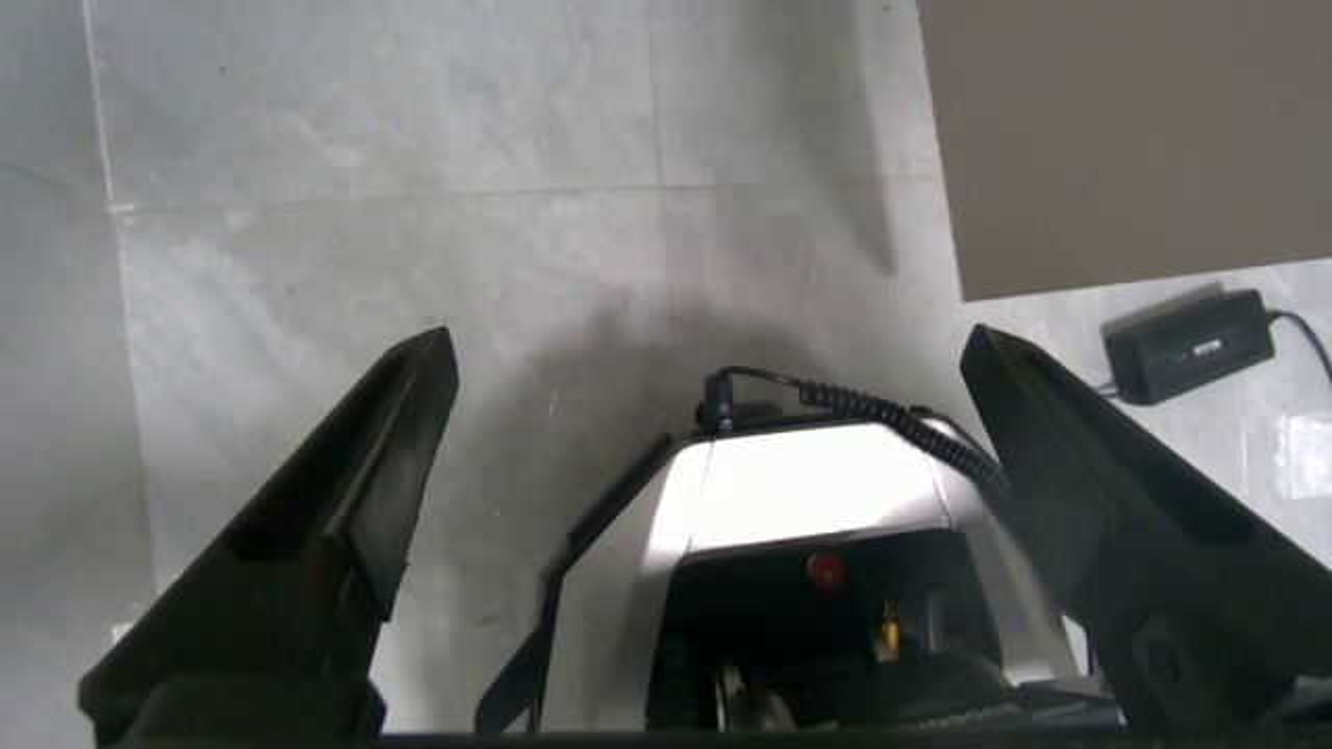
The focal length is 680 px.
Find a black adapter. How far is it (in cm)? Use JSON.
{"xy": [1204, 340], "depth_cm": 85.8}
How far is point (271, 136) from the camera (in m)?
0.71
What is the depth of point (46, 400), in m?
0.57
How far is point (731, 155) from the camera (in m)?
0.80
